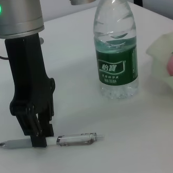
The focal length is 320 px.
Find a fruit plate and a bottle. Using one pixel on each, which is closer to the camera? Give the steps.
Fruit plate: at (161, 57), depth ≈ 49.6 cm
Bottle: at (116, 40), depth ≈ 43.6 cm
Compare the depths: 43.6 < 49.6
Answer: bottle
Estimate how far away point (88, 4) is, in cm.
88.4
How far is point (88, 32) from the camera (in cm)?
75.1
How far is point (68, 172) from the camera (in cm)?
38.6
